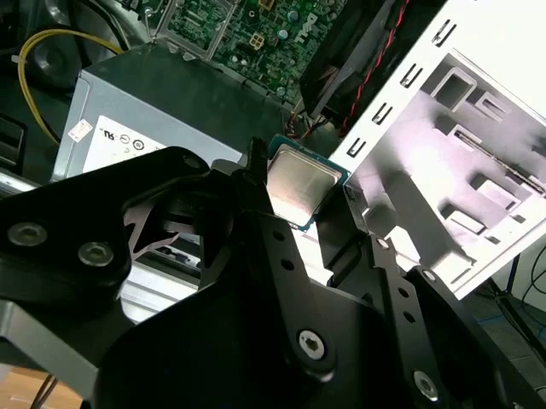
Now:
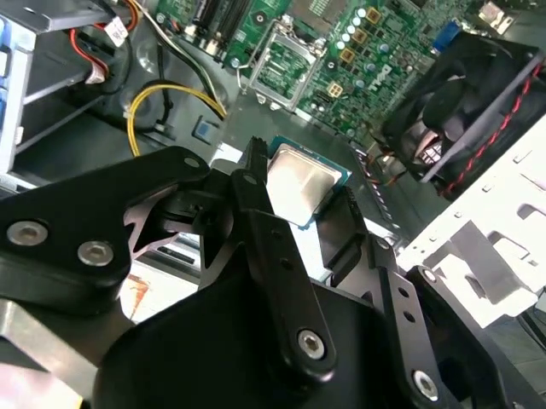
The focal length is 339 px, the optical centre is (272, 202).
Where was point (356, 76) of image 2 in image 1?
[280, 26]
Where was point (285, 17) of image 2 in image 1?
out of view
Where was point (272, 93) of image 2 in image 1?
[186, 43]
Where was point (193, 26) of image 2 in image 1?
out of view
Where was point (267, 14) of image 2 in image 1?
out of view
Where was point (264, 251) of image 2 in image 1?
on the gripper
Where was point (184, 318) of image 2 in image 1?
on the gripper
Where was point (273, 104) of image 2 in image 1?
[186, 54]
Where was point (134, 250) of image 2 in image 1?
on the gripper
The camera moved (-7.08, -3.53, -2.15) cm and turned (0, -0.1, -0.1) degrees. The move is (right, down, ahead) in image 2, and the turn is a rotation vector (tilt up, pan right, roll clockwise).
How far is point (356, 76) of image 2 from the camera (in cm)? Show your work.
In image 1: (280, 26)
Lens distortion: small
With the camera's turn undone = (280, 26) rotated by (0, 0.1, 0.1) degrees = (281, 26)
Shift in x = 281 - 356 = -75 px
Pixels from centre = 281 - 272 = 9 px
Depth = (focal length * move right - pixels from centre * move ahead) / shift = (339 * (-7.08) - 9 * (-2.15)) / (-75) = (-2400.12 - (-19.35)) / (-75) = -2380.77 / (-75) = 31.7 cm
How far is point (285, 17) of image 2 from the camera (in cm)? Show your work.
In image 1: out of view, so can't triangulate
Depth ~ 28.6 cm
